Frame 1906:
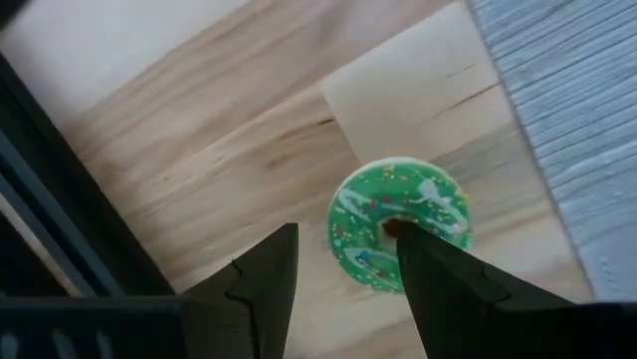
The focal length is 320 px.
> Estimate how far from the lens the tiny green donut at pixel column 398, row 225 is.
106 mm.
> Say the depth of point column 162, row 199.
138 mm.
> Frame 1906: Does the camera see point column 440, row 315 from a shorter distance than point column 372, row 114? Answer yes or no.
Yes.
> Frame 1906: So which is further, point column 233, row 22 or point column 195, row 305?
Point column 233, row 22.
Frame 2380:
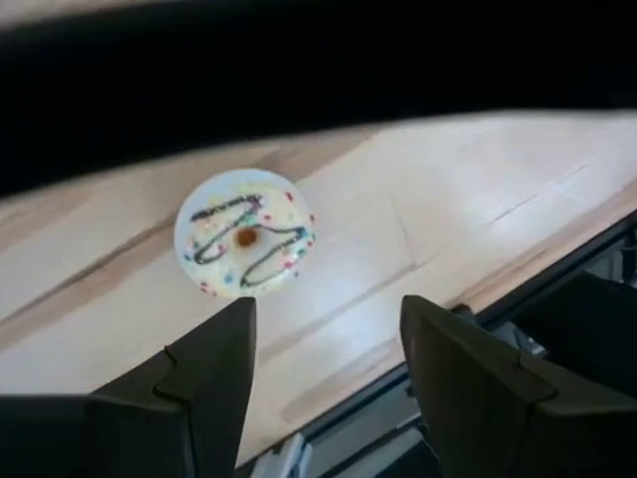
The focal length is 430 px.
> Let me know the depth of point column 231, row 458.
81 mm.
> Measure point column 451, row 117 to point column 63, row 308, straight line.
171 mm.
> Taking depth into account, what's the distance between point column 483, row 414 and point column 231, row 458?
47 mm.
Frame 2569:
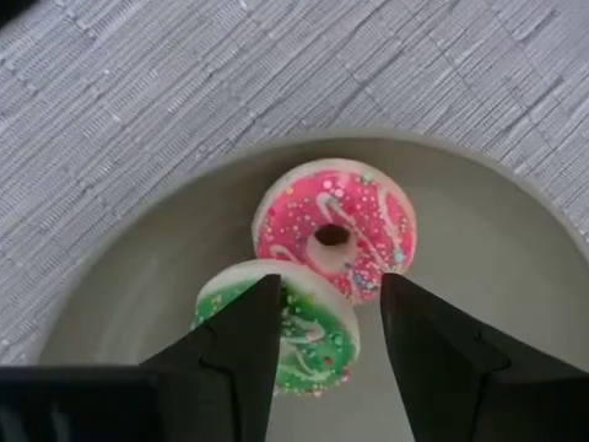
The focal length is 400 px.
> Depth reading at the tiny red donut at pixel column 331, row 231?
118 mm.
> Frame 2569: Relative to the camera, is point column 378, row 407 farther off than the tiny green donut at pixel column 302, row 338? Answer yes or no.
Yes.
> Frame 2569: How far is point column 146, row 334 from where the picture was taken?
135 mm.
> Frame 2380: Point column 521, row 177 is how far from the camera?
212 mm.
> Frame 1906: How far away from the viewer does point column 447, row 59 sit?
107 mm.
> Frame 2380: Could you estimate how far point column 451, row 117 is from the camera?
181 mm.
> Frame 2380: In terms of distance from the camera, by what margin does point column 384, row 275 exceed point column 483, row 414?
139 mm.
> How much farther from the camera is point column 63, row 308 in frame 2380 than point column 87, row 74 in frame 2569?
28 mm.
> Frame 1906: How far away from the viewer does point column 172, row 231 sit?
141 mm.
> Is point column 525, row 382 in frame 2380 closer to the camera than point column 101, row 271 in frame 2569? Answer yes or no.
Yes.
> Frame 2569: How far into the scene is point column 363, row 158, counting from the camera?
142 mm.
